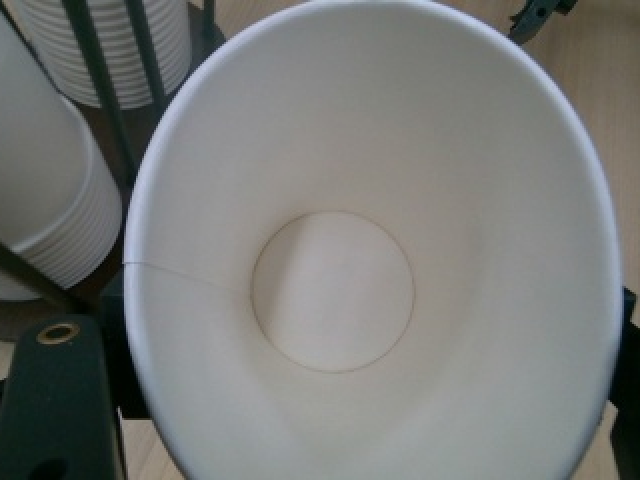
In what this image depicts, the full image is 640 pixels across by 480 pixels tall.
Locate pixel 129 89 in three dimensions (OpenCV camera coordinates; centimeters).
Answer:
(-9.3, -7.4, 20.6)

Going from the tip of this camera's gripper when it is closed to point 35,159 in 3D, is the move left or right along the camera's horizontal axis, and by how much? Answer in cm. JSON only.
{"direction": "left", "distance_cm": 8.8}

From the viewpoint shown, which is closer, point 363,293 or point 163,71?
point 363,293

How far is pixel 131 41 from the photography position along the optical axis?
18.2 centimetres

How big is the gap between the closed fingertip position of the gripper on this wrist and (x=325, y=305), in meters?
0.04

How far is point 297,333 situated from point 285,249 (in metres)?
0.03

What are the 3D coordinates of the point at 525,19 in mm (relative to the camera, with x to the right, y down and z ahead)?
(77, -83, 166)

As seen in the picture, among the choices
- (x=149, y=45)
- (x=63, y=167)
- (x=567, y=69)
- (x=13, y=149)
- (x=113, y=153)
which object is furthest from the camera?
(x=567, y=69)

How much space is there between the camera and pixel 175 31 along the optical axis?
20.2 centimetres

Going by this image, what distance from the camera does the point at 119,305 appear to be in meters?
0.07

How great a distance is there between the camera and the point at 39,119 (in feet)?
0.40

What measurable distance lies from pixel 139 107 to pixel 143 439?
0.520 ft

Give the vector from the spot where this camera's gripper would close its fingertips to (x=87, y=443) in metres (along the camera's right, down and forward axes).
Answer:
(-0.030, 0.016, -0.066)

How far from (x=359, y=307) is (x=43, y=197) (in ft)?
0.35

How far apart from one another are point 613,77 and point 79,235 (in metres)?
0.35

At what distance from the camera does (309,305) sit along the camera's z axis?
5.75 inches

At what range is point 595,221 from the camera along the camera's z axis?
0.247 ft

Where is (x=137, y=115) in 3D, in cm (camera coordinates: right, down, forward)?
(-9.4, -6.4, 21.8)

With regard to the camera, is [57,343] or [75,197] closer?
[57,343]

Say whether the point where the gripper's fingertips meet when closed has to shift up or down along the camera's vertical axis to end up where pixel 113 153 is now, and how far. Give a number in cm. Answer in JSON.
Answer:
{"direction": "up", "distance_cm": 5.0}

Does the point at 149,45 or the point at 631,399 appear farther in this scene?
the point at 149,45

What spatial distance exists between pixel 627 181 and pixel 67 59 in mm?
323

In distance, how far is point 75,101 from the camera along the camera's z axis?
0.703 feet

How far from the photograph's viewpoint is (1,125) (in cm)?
10.9

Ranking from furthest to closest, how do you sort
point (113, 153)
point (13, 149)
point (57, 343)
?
point (113, 153) > point (13, 149) > point (57, 343)

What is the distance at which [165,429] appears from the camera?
65mm

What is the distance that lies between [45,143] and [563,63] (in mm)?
327
